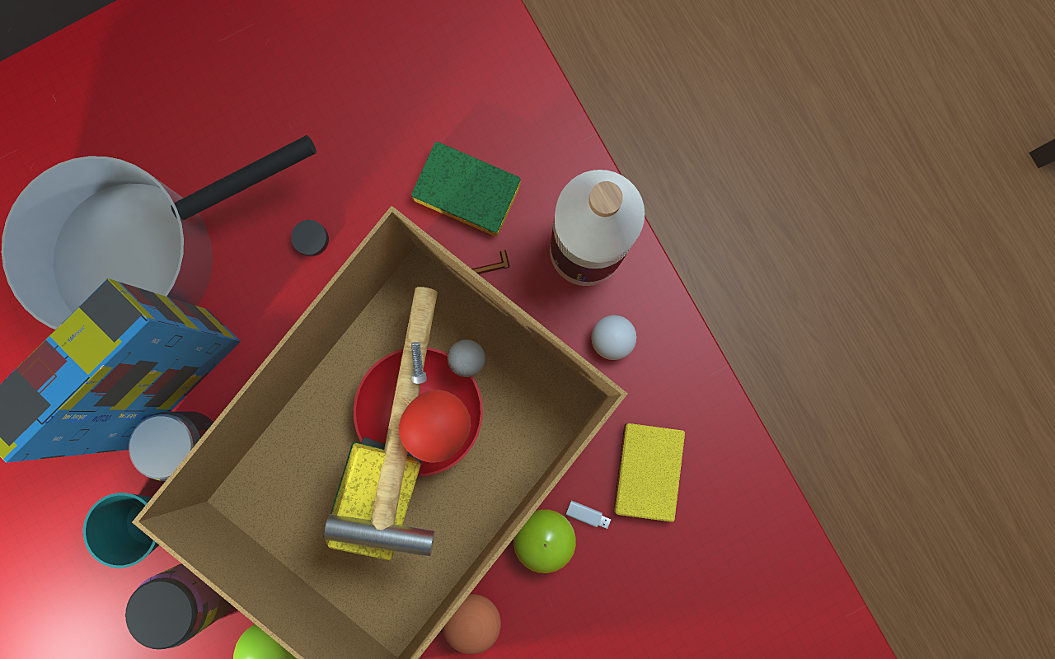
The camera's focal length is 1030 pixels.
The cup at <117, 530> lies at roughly 119.1 centimeters from the camera.
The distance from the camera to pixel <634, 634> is 120.9 centimeters.
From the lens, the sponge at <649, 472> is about 119.8 centimeters away.
